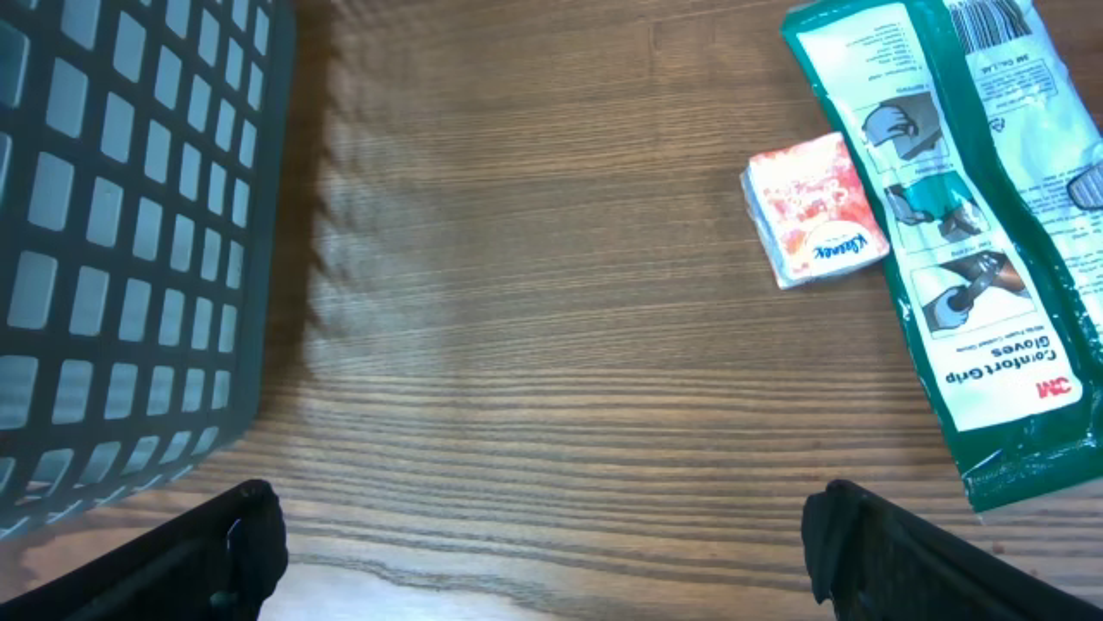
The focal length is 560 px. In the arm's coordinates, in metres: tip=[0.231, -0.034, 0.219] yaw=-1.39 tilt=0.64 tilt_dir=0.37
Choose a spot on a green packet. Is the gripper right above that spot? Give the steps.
Green packet: pixel (1002, 335)
Where the gripper would land: (607, 439)
Offset right in the picture ≈ 0.198 m
Offset up in the picture ≈ 0.055 m
Picture right, in the arm's axes = (cos(yaw), sin(yaw)) = (cos(-1.39), sin(-1.39)) = (0.180, -0.984)
Picture up, in the arm's axes = (-sin(yaw), cos(yaw)) = (0.984, 0.180)
Move = offset right · picture right + offset up · picture up = 0.198 · (0.180, -0.984) + 0.055 · (0.984, 0.180) = (0.090, -0.185) m
Target = tip + move = (0.231, -0.034) + (0.090, -0.185) = (0.321, -0.219) m
Length of the move = √(0.090² + (-0.185)²) = 0.206 m
Lined up (within 0.02 m)? 0.206 ≥ 0.02, so no
